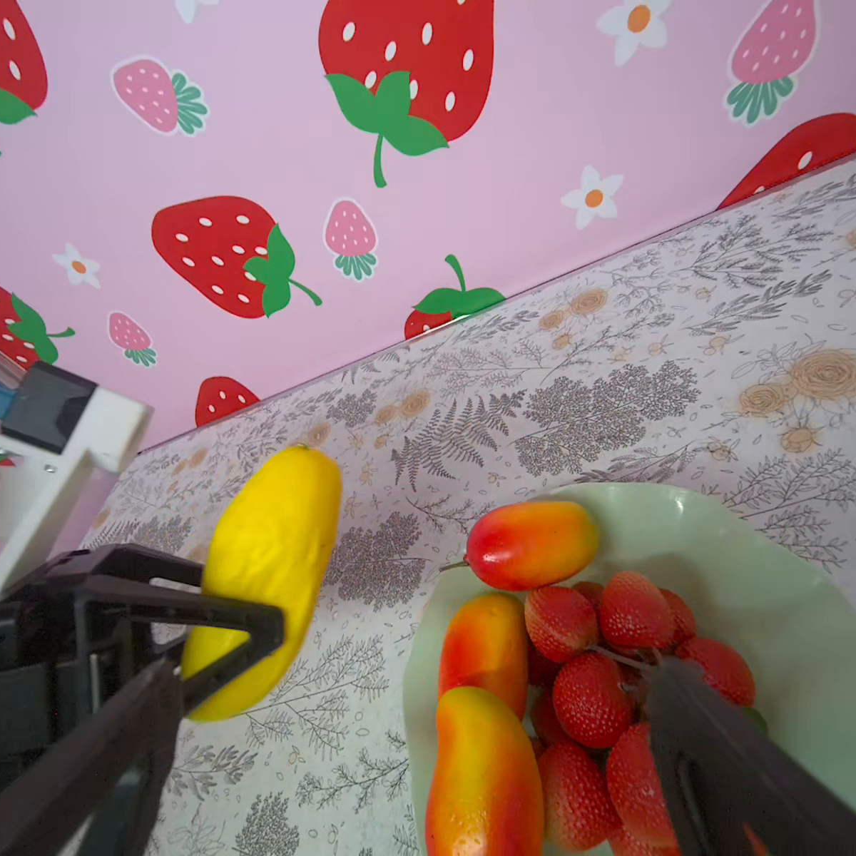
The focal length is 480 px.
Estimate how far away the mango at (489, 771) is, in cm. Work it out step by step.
Actual size ≈ 4.5 cm
Endpoints: (434, 771), (538, 771)
Size in pixels = 538 - 434 = 104 px
Depth = focal length * actual size / size in pixels = 480 * 4.5 / 104 = 20.8 cm
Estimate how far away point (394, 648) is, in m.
0.380
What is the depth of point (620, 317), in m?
0.474
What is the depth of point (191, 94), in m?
0.509
